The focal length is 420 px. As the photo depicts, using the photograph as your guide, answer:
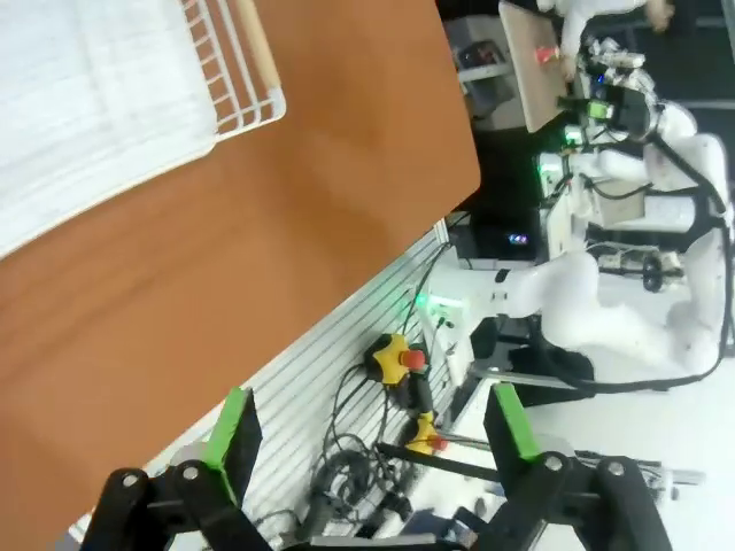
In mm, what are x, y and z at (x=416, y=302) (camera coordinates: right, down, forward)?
(110, 47, 931)

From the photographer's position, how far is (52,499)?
29.2 centimetres

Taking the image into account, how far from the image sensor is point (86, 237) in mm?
337

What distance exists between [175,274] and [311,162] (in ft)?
0.85

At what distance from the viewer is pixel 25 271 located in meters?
0.29

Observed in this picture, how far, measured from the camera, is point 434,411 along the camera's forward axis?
98.5cm

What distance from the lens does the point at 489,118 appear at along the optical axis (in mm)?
2047

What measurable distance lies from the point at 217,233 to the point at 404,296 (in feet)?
1.78

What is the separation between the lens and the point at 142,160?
37.7 cm

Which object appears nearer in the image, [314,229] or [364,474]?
[314,229]

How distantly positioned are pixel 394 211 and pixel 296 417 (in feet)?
1.32

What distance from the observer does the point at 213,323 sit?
0.46 metres

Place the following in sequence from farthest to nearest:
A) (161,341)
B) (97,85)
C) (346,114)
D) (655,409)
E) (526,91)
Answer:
(655,409) > (526,91) > (346,114) > (161,341) > (97,85)

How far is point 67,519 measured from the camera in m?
0.30

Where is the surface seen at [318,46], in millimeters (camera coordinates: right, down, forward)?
(-75, -362, 568)

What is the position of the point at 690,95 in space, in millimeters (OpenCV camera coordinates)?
(2383, -1369, 2169)

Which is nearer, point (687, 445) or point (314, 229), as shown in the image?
point (314, 229)

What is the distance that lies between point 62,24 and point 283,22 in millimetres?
318

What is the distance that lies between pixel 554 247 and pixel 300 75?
5.299 feet

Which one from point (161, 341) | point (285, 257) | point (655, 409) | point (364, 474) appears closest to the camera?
point (161, 341)

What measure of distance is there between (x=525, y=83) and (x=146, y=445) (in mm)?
1701

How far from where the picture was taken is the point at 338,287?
0.63m

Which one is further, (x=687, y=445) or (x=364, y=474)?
(x=687, y=445)
